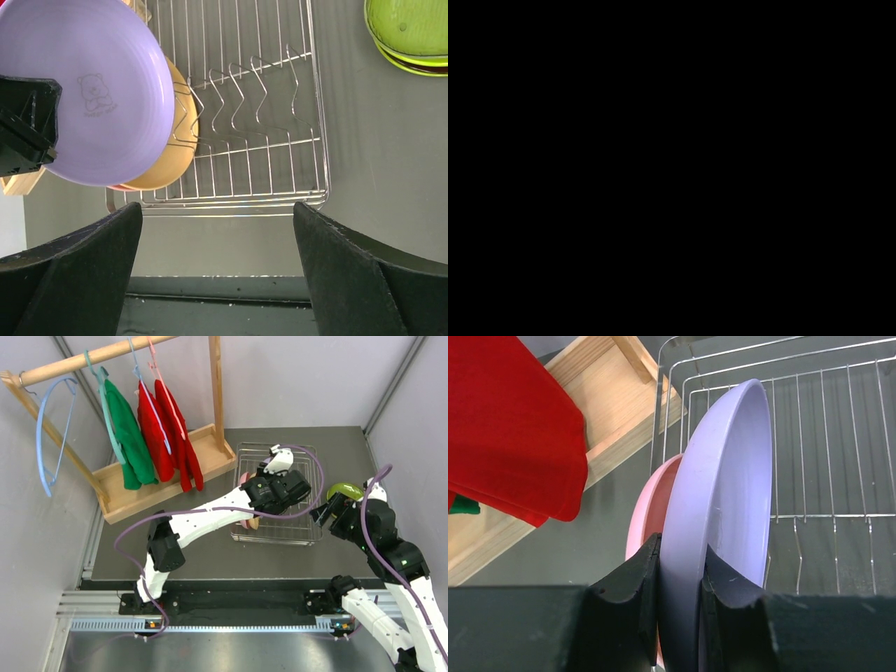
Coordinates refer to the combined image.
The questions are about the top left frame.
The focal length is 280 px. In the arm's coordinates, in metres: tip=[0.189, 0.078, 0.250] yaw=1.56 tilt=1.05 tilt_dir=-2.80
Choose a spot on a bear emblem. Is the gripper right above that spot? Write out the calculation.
Bear emblem: at (89, 85)
Going straight down, the gripper lands at: (313, 198)
Offset right in the image ~ -0.189 m
Offset up in the image ~ 0.120 m
Image right, in the arm's axes = (cos(yaw), sin(yaw)) = (cos(1.56), sin(1.56)) = (0.011, 1.000)
Image up, in the arm's axes = (-sin(yaw), cos(yaw)) = (-1.000, 0.011)
Move = offset right * image right + offset up * image up = -0.189 * (0.011, 1.000) + 0.120 * (-1.000, 0.011) = (-0.122, -0.188) m
Goal = tip + move = (0.189, 0.078) + (-0.122, -0.188) = (0.067, -0.110) m
Distance to move = sqrt((-0.122)**2 + (-0.188)**2) = 0.224 m
Lined up (within 0.02 m)? 0.224 >= 0.02, so no
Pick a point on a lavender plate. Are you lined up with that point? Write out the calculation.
Lavender plate: at (123, 137)
Going straight down, the gripper lands at: (313, 198)
Offset right in the image ~ -0.181 m
Offset up in the image ~ 0.070 m
Image right, in the arm's axes = (cos(yaw), sin(yaw)) = (cos(1.56), sin(1.56)) = (0.011, 1.000)
Image up, in the arm's axes = (-sin(yaw), cos(yaw)) = (-1.000, 0.011)
Move = offset right * image right + offset up * image up = -0.181 * (0.011, 1.000) + 0.070 * (-1.000, 0.011) = (-0.072, -0.180) m
Goal = tip + move = (0.189, 0.078) + (-0.072, -0.180) = (0.117, -0.102) m
Distance to move = sqrt((-0.072)**2 + (-0.180)**2) = 0.194 m
Lined up (within 0.02 m)? 0.194 >= 0.02, so no
